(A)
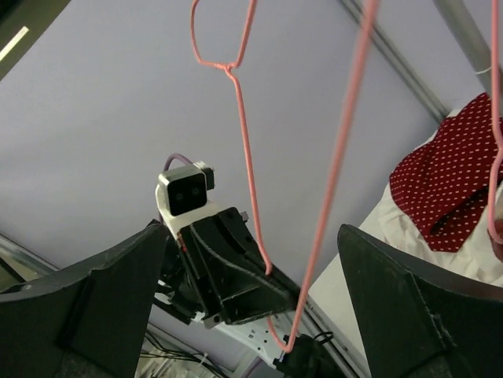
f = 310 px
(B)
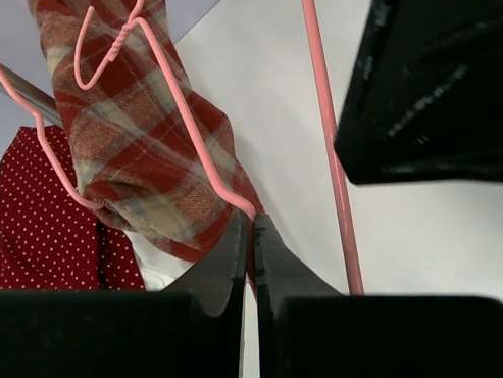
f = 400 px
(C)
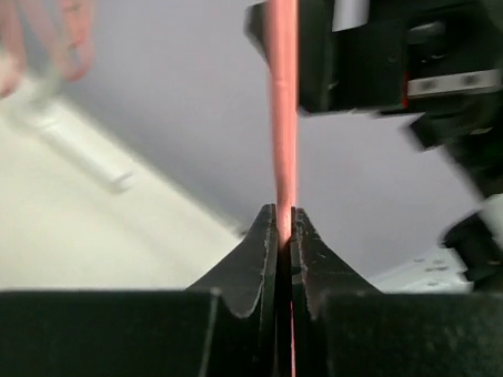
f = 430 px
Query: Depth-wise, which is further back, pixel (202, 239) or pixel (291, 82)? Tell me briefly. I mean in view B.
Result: Pixel (291, 82) sits farther back.
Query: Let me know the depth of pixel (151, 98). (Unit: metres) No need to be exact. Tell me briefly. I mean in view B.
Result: Close to 0.36 m.
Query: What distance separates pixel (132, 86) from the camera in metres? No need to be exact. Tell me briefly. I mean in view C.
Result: The camera is 0.86 m from pixel (132, 86).
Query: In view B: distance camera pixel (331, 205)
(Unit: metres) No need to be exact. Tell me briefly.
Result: Approximately 0.53 m.
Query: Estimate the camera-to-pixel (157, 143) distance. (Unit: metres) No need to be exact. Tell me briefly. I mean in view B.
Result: Around 0.34 m.
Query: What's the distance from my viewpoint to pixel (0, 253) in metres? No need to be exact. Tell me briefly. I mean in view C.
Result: Maybe 0.55 m.
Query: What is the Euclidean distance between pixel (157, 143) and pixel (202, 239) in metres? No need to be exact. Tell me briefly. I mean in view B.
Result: About 0.09 m apart.
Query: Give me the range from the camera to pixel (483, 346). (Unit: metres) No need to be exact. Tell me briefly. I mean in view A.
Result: Around 0.06 m.
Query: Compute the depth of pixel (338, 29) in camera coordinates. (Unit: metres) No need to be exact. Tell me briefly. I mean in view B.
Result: It's 0.61 m away.
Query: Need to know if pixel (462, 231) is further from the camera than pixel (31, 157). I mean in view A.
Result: Nope.
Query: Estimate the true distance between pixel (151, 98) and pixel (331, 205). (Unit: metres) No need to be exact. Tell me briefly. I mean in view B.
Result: ~0.28 m
